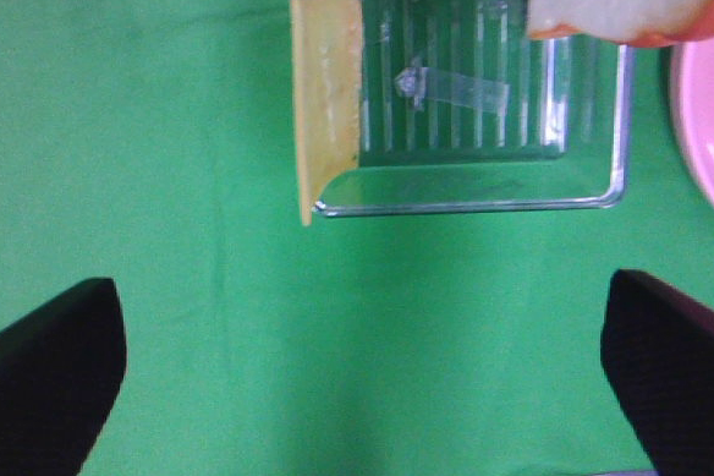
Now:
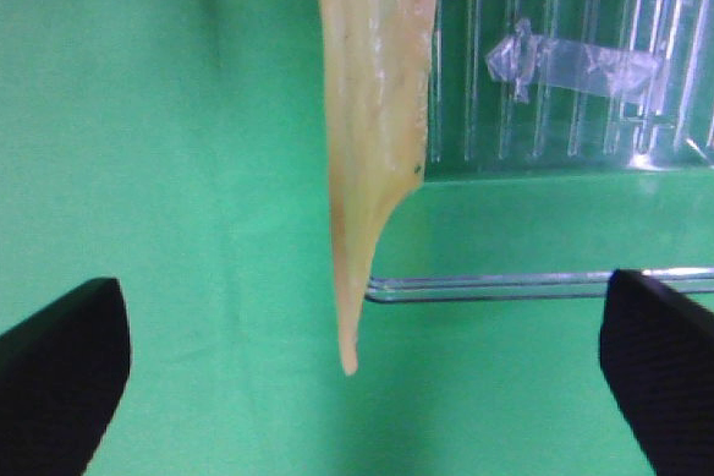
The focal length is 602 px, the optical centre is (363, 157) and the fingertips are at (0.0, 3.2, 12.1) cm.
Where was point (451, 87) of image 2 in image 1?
[374, 101]
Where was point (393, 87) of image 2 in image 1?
[335, 93]
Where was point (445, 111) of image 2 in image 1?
[371, 117]
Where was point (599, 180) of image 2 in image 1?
[475, 166]
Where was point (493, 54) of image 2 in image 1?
[398, 79]
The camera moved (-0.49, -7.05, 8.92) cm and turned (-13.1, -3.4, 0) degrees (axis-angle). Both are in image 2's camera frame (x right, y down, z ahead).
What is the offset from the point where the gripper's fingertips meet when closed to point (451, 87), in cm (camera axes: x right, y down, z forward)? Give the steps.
Same point in image 1: (374, 101)
Lens distortion: small
With the camera's turn undone = (374, 101) rotated by (13.1, 3.4, 0) degrees = (411, -44)
Parallax in y = -44 - 87 = -131 px
Pixels from centre = -44 - 157 = -201 px
Depth = (focal length · move down - pixels from centre · move ahead) / parallax = (602 · (-7.05) - (-201) · 8.92) / (-131) = (-4244.1 - (-1792.92)) / (-131) = -2451.18 / (-131) = 18.7 cm
Right of the camera = (x - centre x) · depth / focal length = (451 - 363) · 18.7 / 602 = 2.7 cm
Down from the camera = (y - centre y) · depth / focal length = (87 - 157) · 18.7 / 602 = -2.2 cm
Offset = (right, down, depth) - fingertips = (2.7, -2.2, 18.7) - (0.0, 3.2, 12.1) = (2.7, -5.4, 6.6) cm
Between the fingers? no
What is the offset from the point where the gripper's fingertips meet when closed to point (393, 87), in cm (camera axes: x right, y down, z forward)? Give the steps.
Same point in image 1: (335, 93)
Lens distortion: small
With the camera's turn undone = (335, 93) rotated by (13.1, 3.4, 0) degrees = (370, -52)
Parallax in y = -52 - 87 = -139 px
Pixels from centre = -52 - 157 = -209 px
Depth = (focal length · move down - pixels from centre · move ahead) / parallax = (602 · (-7.05) - (-209) · 8.92) / (-139) = (-4244.1 - (-1864.28)) / (-139) = -2379.82 / (-139) = 17.1 cm
Right of the camera = (x - centre x) · depth / focal length = (393 - 363) · 17.1 / 602 = 0.9 cm
Down from the camera = (y - centre y) · depth / focal length = (87 - 157) · 17.1 / 602 = -2.0 cm
Offset = (right, down, depth) - fingertips = (0.9, -2.0, 17.1) - (0.0, 3.2, 12.1) = (0.9, -5.2, 5.0) cm
Between the fingers? no
